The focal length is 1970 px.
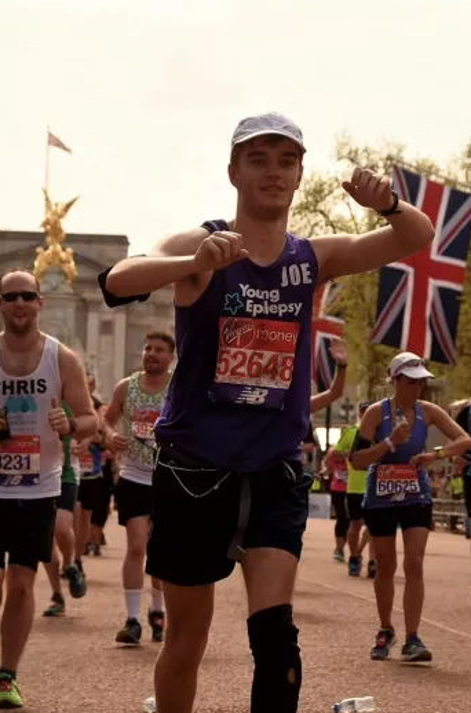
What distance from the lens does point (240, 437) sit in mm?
6193

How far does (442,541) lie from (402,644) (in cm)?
2199

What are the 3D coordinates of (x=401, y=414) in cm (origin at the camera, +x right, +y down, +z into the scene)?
(106, 37, 1252)

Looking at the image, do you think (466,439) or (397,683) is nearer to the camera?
(397,683)

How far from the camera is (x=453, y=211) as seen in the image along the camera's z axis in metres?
33.6

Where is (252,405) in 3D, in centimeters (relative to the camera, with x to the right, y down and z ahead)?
(5, 15, 620)

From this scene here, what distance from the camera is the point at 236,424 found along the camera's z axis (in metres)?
6.20

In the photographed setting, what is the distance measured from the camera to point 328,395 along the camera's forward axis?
12.7 metres

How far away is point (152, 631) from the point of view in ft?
43.0

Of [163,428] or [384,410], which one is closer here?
[163,428]

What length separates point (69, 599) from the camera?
55.8 ft

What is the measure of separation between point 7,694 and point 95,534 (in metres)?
17.2

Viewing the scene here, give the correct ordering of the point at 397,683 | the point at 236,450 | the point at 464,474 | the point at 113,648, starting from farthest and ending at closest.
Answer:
the point at 464,474 → the point at 113,648 → the point at 397,683 → the point at 236,450

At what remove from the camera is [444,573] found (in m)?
22.2

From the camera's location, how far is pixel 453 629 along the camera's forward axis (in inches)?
551

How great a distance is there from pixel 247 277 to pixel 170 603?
3.48 feet

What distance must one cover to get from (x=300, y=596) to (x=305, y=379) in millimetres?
11592

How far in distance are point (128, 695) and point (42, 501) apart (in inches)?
40.7

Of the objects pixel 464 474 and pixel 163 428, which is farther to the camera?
pixel 464 474

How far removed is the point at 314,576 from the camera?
2153 cm

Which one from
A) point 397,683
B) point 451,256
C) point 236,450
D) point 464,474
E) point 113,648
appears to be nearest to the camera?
point 236,450

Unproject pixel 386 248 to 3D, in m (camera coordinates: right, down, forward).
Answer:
(0.50, -0.36, 6.45)

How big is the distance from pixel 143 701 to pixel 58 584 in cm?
613
